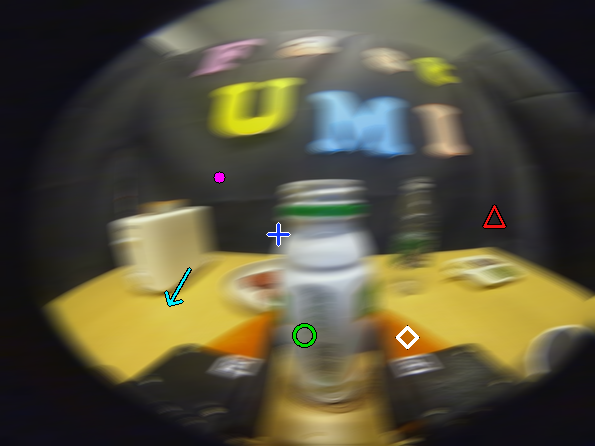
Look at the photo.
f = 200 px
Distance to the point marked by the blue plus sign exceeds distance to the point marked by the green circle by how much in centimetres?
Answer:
57.2
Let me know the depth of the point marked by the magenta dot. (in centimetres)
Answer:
64.6
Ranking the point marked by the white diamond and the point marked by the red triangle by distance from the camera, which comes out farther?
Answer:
point marked by the red triangle
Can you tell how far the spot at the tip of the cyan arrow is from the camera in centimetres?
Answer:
24.1
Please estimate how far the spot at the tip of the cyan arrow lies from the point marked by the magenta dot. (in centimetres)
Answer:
51.5
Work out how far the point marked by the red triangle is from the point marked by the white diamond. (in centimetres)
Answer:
89.9
